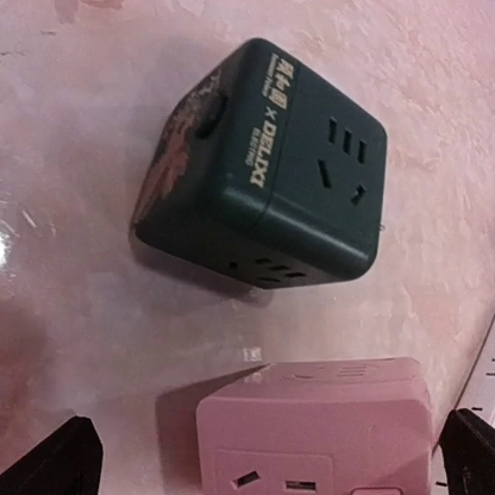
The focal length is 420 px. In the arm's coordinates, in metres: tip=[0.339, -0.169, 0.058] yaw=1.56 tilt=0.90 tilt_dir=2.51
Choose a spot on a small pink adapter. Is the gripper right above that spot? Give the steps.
Small pink adapter: pixel (304, 439)
Going straight down, the gripper lands at: (269, 440)
Offset right in the picture ≈ 0.002 m
Offset up in the picture ≈ 0.002 m
Picture right, in the arm's axes = (cos(yaw), sin(yaw)) = (cos(1.56), sin(1.56)) = (0.011, 1.000)
Picture up, in the arm's axes = (-sin(yaw), cos(yaw)) = (-1.000, 0.011)
Move = offset right × picture right + offset up × picture up = 0.002 × (0.011, 1.000) + 0.002 × (-1.000, 0.011) = (-0.002, 0.002) m
Goal = tip + move = (0.339, -0.169) + (-0.002, 0.002) = (0.337, -0.167) m
Length of the move = √((-0.002)² + 0.002²) = 0.003 m
Lined up (within 0.02 m)? 0.003 < 0.02, so yes
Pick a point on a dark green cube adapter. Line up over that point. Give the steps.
Dark green cube adapter: pixel (264, 187)
Going straight down, the gripper lands at: (269, 440)
Offset right in the picture ≈ -0.008 m
Offset up in the picture ≈ 0.061 m
Picture right, in the arm's axes = (cos(yaw), sin(yaw)) = (cos(1.56), sin(1.56)) = (0.011, 1.000)
Picture up, in the arm's axes = (-sin(yaw), cos(yaw)) = (-1.000, 0.011)
Move = offset right × picture right + offset up × picture up = -0.008 × (0.011, 1.000) + 0.061 × (-1.000, 0.011) = (-0.061, -0.007) m
Goal = tip + move = (0.339, -0.169) + (-0.061, -0.007) = (0.278, -0.176) m
Length of the move = √((-0.061)² + (-0.007)²) = 0.061 m
Already lined up (within 0.02 m)? 0.061 ≥ 0.02, so no
